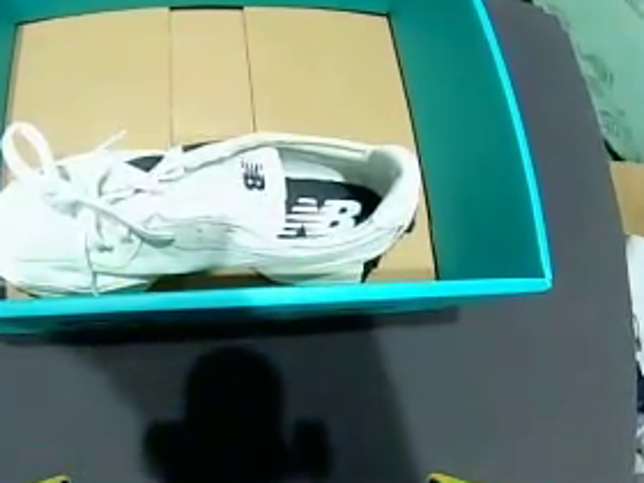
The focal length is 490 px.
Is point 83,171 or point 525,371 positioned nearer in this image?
point 83,171

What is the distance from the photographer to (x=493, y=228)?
326mm

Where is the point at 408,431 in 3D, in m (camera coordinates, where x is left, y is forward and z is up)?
(-0.074, 0.372, -0.151)

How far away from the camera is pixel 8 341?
305mm

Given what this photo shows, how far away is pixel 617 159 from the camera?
1571mm

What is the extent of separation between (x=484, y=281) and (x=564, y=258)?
254mm

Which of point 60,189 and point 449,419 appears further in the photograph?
point 449,419

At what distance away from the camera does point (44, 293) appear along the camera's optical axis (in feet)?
0.905

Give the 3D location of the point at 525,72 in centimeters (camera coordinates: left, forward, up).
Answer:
(-23.5, 50.2, 19.7)

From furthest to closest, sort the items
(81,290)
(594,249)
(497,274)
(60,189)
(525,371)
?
(594,249) → (525,371) → (497,274) → (81,290) → (60,189)

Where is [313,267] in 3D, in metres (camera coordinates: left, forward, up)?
(0.005, 0.293, -0.016)

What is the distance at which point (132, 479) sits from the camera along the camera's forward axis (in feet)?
1.009

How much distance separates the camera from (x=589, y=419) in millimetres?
428

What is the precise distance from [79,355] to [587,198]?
521 mm

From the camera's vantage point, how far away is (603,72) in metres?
1.679

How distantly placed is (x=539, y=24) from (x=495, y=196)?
1.200 feet

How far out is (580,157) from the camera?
1.631 feet

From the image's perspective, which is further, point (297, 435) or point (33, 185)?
point (297, 435)

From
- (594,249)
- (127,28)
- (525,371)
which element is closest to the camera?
(127,28)

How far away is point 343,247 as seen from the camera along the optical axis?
0.936 feet

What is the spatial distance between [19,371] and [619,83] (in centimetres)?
218.0

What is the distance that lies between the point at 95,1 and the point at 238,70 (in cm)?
14.6

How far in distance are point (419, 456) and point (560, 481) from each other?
17.4 centimetres
